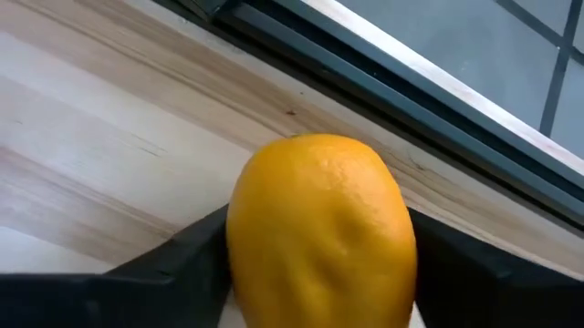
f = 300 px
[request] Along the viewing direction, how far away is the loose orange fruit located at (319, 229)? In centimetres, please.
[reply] 7.0 cm
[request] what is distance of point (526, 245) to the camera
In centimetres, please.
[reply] 15.2 cm
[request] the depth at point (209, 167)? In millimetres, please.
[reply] 113 mm
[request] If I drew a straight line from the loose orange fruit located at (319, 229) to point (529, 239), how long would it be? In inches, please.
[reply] 5.7 in
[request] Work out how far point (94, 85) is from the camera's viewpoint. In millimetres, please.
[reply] 105 mm
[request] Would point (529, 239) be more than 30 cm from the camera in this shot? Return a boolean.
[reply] False
